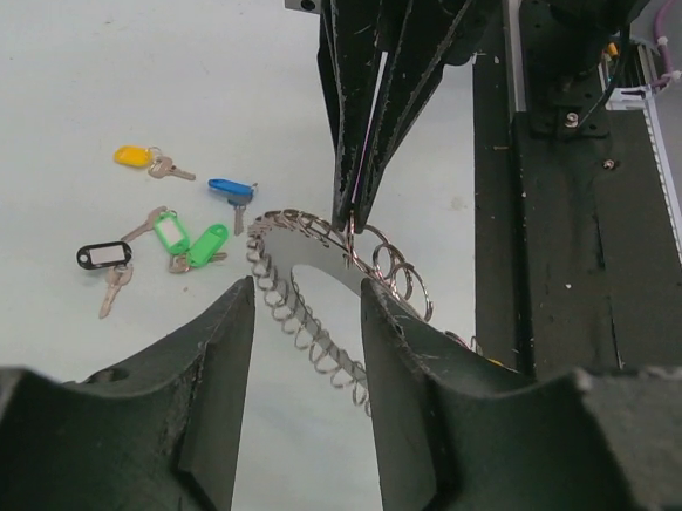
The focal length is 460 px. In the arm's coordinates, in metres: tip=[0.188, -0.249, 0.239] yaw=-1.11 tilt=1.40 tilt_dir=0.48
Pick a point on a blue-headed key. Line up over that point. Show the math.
Blue-headed key: at (238, 193)
Where the gripper would land: (345, 403)
Error right in the image ≈ -0.093 m
Error up in the image ≈ 0.189 m
Image right, in the arm's axes = (cos(yaw), sin(yaw)) = (cos(-1.11), sin(-1.11)) = (0.445, -0.896)
Image up, in the arm's axes = (-sin(yaw), cos(yaw)) = (0.896, 0.445)
Move = error right × image right + error up × image up = -0.093 × (0.445, -0.896) + 0.189 × (0.896, 0.445) = (0.128, 0.167) m
Goal = tip + move = (0.188, -0.249) + (0.128, 0.167) = (0.316, -0.082) m
Length of the move = √(0.128² + 0.167²) = 0.210 m
Lined up to begin with (within 0.02 m)? 0.210 ≥ 0.02, so no
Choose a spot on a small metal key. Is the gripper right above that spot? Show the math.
Small metal key: at (117, 277)
Where the gripper would land: (345, 403)
Error right in the image ≈ -0.203 m
Error up in the image ≈ 0.113 m
Image right, in the arm's axes = (cos(yaw), sin(yaw)) = (cos(-1.11), sin(-1.11)) = (0.445, -0.896)
Image up, in the arm's axes = (-sin(yaw), cos(yaw)) = (0.896, 0.445)
Move = error right × image right + error up × image up = -0.203 × (0.445, -0.896) + 0.113 × (0.896, 0.445) = (0.011, 0.232) m
Goal = tip + move = (0.188, -0.249) + (0.011, 0.232) = (0.199, -0.017) m
Length of the move = √(0.011² + 0.232²) = 0.232 m
Lined up (within 0.02 m)? 0.232 ≥ 0.02, so no
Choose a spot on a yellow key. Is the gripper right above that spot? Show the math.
Yellow key: at (134, 156)
Where the gripper would land: (345, 403)
Error right in the image ≈ -0.210 m
Error up in the image ≈ 0.248 m
Image right, in the arm's axes = (cos(yaw), sin(yaw)) = (cos(-1.11), sin(-1.11)) = (0.445, -0.896)
Image up, in the arm's axes = (-sin(yaw), cos(yaw)) = (0.896, 0.445)
Move = error right × image right + error up × image up = -0.210 × (0.445, -0.896) + 0.248 × (0.896, 0.445) = (0.129, 0.299) m
Goal = tip + move = (0.188, -0.249) + (0.129, 0.299) = (0.317, 0.050) m
Length of the move = √(0.129² + 0.299²) = 0.326 m
Lined up (within 0.02 m)? 0.326 ≥ 0.02, so no
